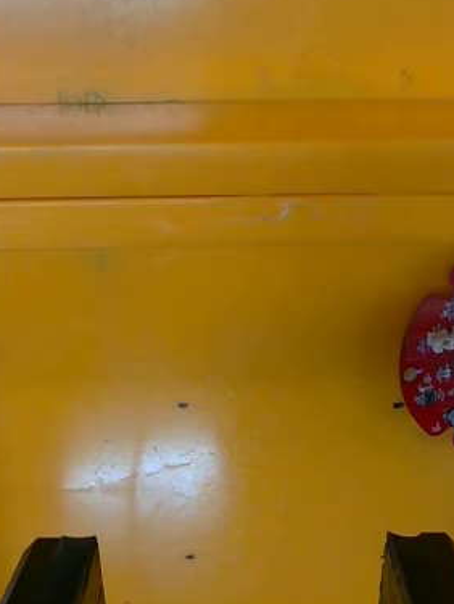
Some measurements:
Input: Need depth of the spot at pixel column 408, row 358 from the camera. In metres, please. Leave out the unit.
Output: 0.254
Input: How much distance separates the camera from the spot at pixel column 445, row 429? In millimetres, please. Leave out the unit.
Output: 269
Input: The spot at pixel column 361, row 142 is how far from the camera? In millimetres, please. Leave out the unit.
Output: 172
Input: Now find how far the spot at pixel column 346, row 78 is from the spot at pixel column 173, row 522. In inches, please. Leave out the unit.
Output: 8.5
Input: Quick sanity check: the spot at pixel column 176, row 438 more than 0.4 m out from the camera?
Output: No.
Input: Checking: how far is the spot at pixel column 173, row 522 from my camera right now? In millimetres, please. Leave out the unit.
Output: 308
